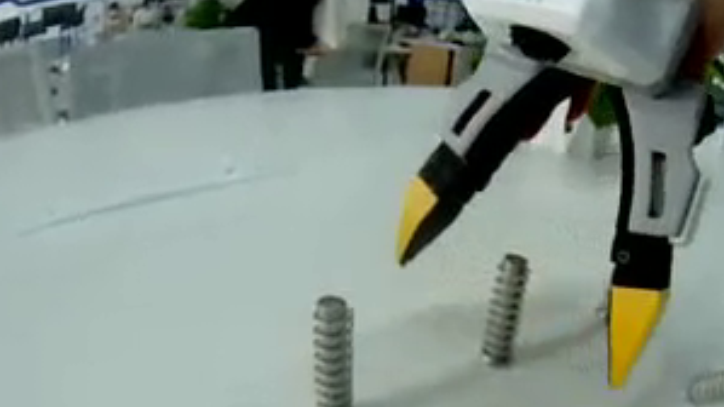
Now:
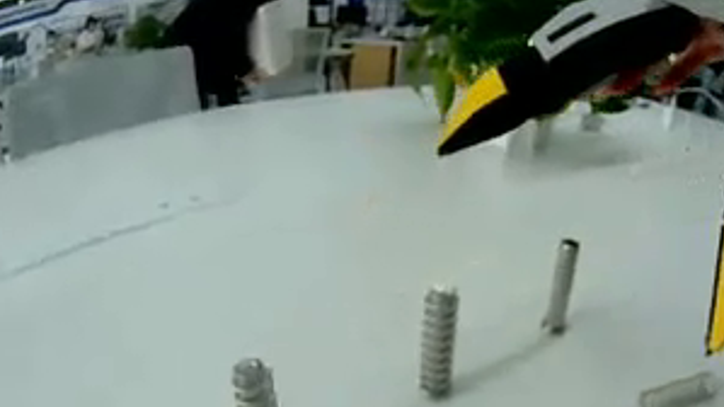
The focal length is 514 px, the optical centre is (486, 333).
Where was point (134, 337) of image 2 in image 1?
[197, 286]
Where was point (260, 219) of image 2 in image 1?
[324, 193]
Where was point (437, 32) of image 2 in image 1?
hidden
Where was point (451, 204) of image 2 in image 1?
[511, 198]
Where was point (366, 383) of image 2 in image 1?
[429, 347]
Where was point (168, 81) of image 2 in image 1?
[232, 59]
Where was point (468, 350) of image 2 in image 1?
[532, 321]
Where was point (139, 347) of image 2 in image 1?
[201, 295]
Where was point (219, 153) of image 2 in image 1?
[282, 131]
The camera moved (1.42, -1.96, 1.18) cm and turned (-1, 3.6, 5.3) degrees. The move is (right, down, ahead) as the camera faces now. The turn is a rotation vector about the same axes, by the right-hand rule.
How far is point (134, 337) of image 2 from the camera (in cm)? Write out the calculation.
Match in image 1: (197, 286)
Lens distortion: too large to triangulate
Depth ~ 26.1 cm
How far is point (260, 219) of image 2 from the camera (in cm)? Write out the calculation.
Match in image 1: (324, 193)
Lens distortion: too large to triangulate
Depth ~ 42.3 cm
